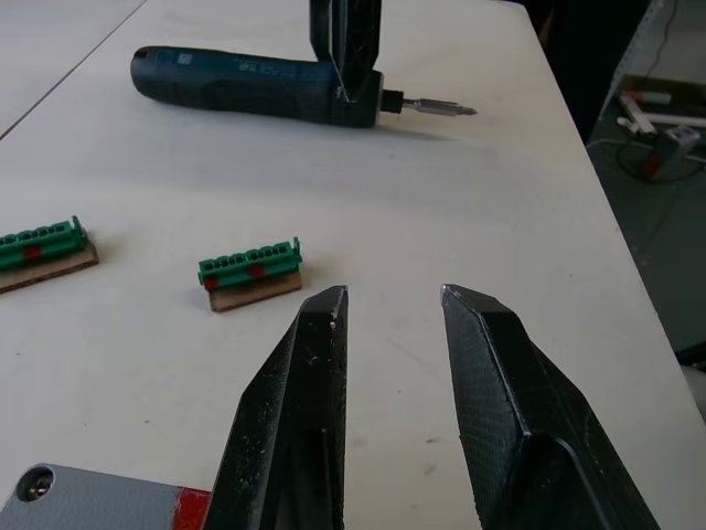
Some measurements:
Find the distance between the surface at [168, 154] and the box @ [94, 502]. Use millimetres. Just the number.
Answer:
217
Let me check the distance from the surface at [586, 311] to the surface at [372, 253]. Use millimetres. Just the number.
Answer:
113
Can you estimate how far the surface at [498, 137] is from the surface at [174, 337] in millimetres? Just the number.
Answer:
258
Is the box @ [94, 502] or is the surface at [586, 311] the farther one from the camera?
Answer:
surface at [586, 311]
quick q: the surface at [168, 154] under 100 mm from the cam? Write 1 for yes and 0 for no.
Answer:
0
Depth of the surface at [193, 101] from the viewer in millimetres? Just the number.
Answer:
295
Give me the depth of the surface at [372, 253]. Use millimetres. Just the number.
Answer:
232
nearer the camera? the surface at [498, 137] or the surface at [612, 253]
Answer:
surface at [612, 253]
